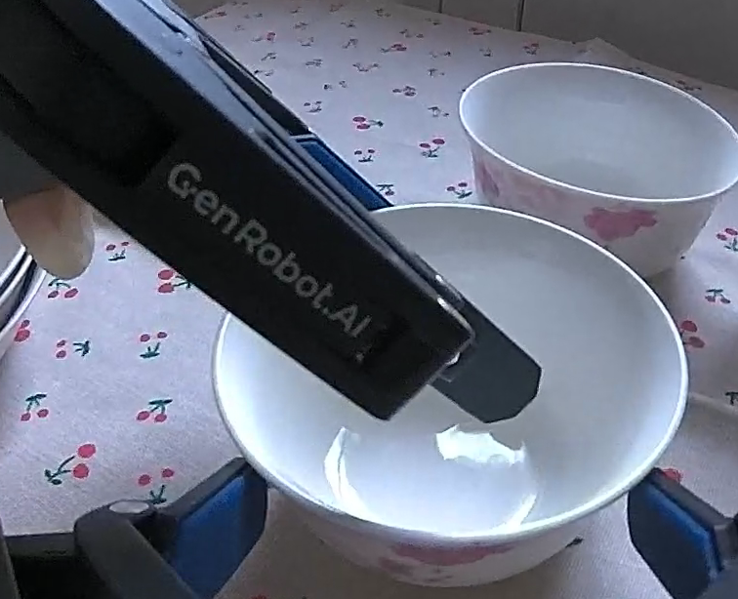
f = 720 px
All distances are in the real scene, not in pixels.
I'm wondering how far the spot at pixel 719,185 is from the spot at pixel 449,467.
0.157 metres.
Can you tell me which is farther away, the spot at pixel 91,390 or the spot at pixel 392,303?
The spot at pixel 91,390.
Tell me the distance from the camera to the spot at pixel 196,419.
0.222 metres.
